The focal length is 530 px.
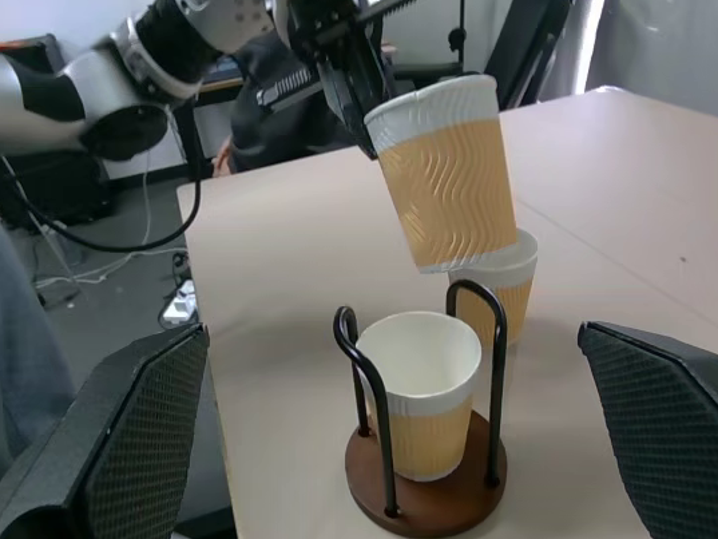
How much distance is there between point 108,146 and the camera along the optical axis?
0.409 meters

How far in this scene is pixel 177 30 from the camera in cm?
37.0

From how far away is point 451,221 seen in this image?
0.947 ft

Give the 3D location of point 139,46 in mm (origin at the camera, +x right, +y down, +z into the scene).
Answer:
(-157, -160, 374)

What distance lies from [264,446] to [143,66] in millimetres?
287

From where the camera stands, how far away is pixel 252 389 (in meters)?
0.405

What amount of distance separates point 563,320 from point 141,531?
16.41 inches

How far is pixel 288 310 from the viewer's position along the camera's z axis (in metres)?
0.486

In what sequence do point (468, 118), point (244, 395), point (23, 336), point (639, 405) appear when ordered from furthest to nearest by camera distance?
point (23, 336) → point (244, 395) → point (468, 118) → point (639, 405)

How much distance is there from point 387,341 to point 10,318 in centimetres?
77.0

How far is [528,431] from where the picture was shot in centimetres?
34.5

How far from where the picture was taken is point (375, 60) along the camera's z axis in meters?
0.308

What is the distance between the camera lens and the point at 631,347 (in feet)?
0.291

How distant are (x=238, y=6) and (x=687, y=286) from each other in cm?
42.4

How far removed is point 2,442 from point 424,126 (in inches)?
31.93

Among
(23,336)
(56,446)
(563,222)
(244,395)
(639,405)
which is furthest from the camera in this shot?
(23,336)

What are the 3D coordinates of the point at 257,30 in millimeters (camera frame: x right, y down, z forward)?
(-73, -172, 380)

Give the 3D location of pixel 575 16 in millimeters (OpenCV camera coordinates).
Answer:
(436, -510, 1087)

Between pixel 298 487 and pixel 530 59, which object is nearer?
pixel 298 487

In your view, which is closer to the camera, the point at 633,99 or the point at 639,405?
the point at 639,405

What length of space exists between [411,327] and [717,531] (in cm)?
24.0

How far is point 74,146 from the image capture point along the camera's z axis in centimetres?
39.5

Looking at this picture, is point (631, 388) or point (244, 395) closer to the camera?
point (631, 388)
